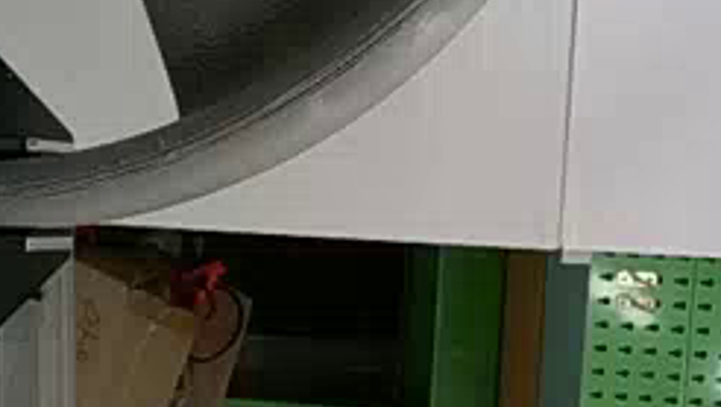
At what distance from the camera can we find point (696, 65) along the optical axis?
0.424m

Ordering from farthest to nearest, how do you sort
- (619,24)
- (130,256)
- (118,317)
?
(130,256), (118,317), (619,24)

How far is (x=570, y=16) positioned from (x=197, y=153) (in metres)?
0.369

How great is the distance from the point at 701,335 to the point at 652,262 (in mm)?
180

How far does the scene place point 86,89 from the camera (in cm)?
44.4

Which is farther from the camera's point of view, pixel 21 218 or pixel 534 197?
pixel 534 197

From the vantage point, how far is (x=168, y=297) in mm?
796

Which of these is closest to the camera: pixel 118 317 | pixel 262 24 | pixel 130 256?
pixel 262 24

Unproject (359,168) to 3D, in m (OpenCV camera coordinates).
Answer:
(-0.002, -0.024, 0.438)

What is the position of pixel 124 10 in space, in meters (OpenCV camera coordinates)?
(-0.168, -0.138, 0.438)

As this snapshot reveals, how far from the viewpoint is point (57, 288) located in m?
0.734

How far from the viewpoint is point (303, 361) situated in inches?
56.86

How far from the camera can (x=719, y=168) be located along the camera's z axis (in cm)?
42.9

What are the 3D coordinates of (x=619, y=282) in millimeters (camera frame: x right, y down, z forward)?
(521, 160, 1309)

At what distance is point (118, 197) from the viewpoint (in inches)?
4.70

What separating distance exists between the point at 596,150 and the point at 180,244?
67.0 centimetres

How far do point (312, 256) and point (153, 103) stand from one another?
0.988 m

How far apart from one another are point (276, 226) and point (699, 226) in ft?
0.934

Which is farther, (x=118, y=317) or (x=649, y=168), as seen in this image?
(x=118, y=317)

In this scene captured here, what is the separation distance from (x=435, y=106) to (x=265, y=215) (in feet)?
0.457

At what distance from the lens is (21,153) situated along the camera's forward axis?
0.130 meters

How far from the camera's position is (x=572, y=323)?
44.5cm
